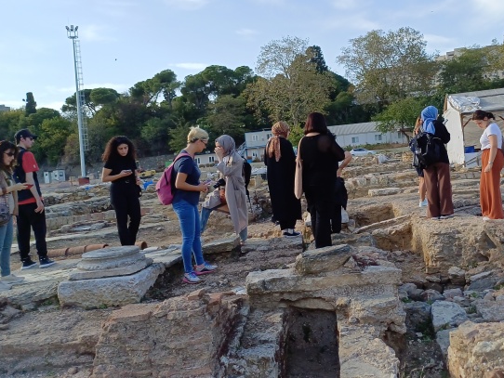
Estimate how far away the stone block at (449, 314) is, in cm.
392.6
